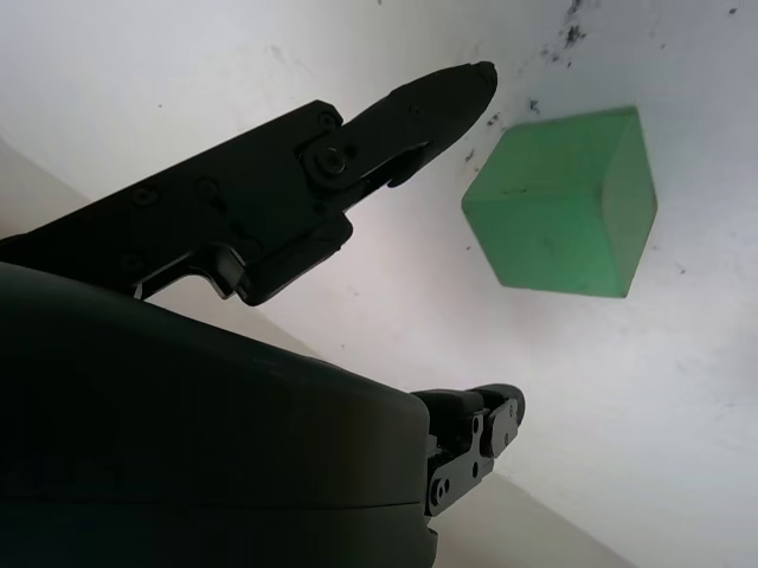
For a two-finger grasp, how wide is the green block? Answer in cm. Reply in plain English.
A grasp on the green block requires a jaw opening of about 7.1 cm.
